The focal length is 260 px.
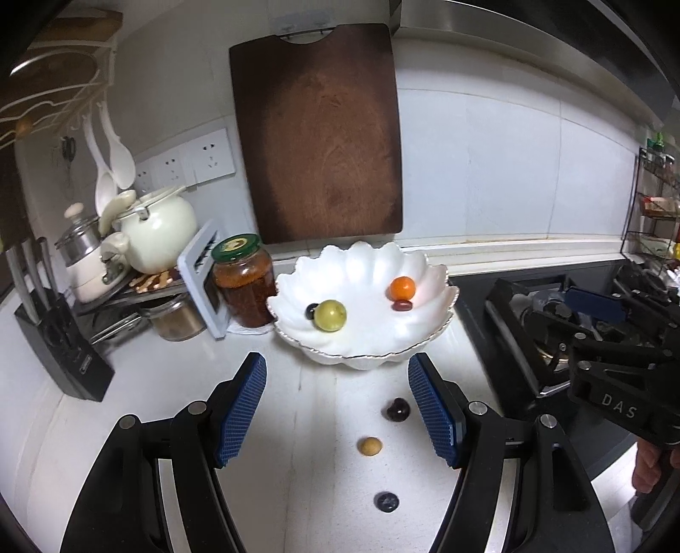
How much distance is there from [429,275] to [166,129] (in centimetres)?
57.0

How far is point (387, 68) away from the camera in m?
0.297

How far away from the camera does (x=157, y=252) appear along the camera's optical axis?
1.139ft

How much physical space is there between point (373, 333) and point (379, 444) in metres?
0.179

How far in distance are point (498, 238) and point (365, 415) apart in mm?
475

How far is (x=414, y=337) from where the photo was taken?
1.195ft

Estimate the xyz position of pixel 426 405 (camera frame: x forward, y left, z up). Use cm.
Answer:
(8.8, -3.4, -4.4)

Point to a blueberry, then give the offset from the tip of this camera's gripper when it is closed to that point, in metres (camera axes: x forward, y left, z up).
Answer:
(386, 501), offset (0.058, -0.048, -0.171)

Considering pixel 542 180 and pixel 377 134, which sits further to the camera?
pixel 542 180

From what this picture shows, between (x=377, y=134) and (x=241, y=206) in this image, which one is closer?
(x=377, y=134)

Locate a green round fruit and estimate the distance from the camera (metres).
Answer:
(330, 315), 0.378 metres

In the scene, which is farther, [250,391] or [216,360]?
[216,360]

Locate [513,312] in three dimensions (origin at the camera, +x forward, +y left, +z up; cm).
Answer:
(31.9, -25.8, -3.4)

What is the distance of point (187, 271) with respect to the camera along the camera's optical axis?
32.6cm

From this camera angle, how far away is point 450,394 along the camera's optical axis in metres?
0.082

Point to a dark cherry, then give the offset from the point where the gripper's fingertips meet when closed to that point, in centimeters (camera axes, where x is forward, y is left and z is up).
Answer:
[398,409], offset (13.7, -6.9, -10.2)

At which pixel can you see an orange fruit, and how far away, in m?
(400, 288), 0.421 m

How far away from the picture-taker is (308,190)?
1.393 feet

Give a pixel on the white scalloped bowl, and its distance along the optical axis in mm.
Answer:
(429,272), 426 mm

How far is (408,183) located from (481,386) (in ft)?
1.187

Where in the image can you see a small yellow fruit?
(369,446)

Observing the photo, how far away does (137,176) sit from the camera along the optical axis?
401mm

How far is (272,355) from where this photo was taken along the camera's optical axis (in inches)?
15.21
